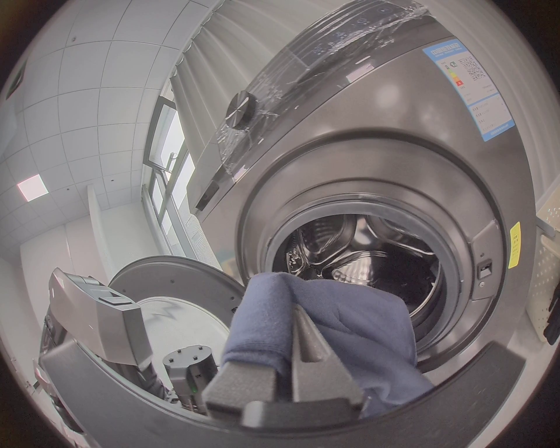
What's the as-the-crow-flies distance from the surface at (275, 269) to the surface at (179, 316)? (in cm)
21.5 centimetres.
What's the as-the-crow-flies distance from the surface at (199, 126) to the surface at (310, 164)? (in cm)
129.3 centimetres.
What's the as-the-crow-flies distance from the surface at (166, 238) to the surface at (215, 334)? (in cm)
366.2 centimetres.
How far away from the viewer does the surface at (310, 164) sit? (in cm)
17.6 centimetres.
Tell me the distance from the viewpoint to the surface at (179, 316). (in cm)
23.3 centimetres.
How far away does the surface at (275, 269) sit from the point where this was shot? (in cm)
27.8 centimetres.
